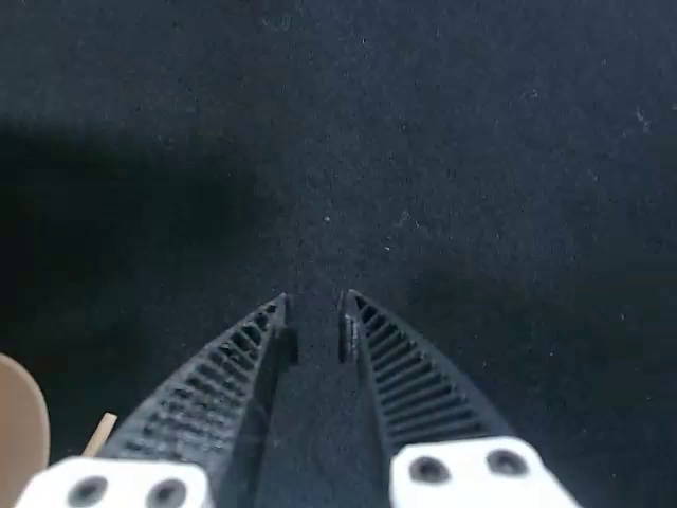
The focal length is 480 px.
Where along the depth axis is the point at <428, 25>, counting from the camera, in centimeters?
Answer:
The estimated depth of the point at <428, 25> from the camera is 22.3 cm.
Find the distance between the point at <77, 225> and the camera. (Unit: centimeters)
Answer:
As far as I can tell, the point at <77, 225> is 20.7 cm from the camera.
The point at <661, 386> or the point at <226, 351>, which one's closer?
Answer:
The nearer to the camera, of the point at <226, 351> and the point at <661, 386>, is the point at <226, 351>.
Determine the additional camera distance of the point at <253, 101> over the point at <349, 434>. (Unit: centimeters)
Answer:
Compared with the point at <349, 434>, the point at <253, 101> is farther from the lens by 4.7 cm.
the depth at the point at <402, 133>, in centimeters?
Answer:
The camera depth at the point at <402, 133> is 20.9 cm.
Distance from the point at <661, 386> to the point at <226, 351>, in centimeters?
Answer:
Straight-line distance, the point at <226, 351> to the point at <661, 386>: 15.6 cm.
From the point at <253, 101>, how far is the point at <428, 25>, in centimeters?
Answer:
The point at <253, 101> and the point at <428, 25> are 8.8 cm apart.
